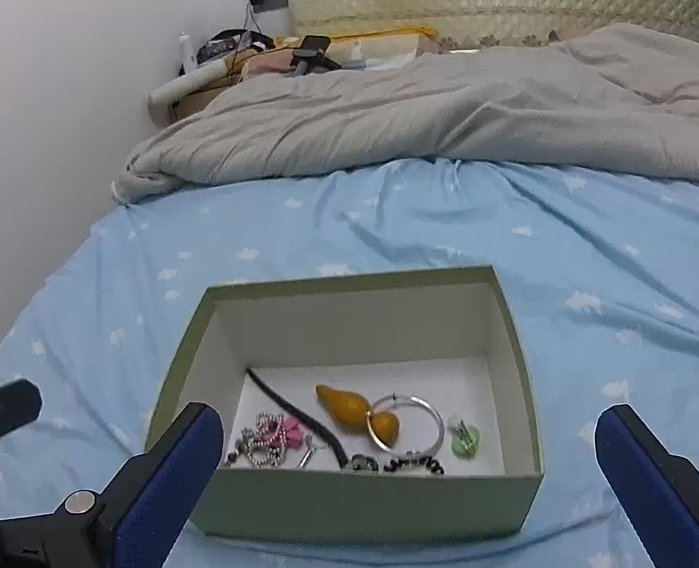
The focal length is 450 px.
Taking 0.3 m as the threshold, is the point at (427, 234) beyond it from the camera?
Yes.
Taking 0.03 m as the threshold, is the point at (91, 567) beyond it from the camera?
Yes.
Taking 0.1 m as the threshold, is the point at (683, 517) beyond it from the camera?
No.
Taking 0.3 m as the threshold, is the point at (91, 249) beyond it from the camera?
Yes.
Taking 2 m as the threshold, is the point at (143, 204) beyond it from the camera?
No.
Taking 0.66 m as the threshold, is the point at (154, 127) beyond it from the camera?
Yes.
